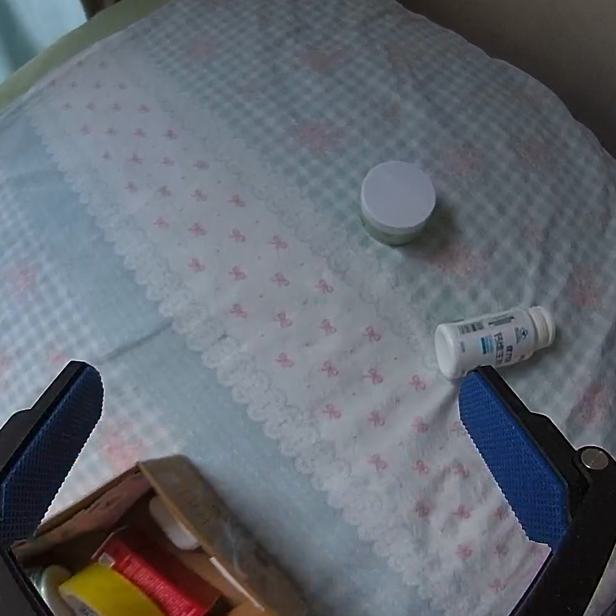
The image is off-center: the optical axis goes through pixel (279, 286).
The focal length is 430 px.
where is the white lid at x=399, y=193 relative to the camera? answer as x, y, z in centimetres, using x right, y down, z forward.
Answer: [10.5, -4.8, 37.1]
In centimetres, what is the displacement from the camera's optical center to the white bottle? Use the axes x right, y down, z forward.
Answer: [17.7, 7.7, 31.1]
